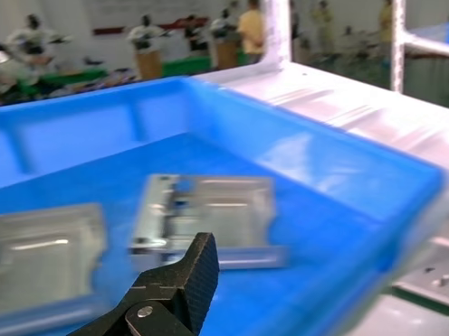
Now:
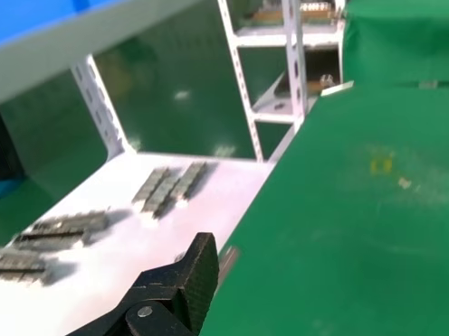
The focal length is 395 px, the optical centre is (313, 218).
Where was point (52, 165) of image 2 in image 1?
hidden
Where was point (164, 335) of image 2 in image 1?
on the gripper
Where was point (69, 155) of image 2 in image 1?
hidden
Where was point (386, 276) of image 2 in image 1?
out of view
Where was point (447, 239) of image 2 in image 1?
out of view
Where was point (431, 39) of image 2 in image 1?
out of view
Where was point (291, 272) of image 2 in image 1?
out of view
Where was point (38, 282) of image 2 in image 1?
out of view
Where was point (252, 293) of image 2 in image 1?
out of view
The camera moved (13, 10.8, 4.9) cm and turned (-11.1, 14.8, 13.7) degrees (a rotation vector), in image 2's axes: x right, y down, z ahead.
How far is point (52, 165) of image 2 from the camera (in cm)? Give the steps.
In image 1: hidden, so can't triangulate
Estimated depth ≈ 234.3 cm
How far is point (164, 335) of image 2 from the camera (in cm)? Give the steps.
In image 1: it moves with the camera, so can't triangulate
Estimated depth ≈ 9.7 cm
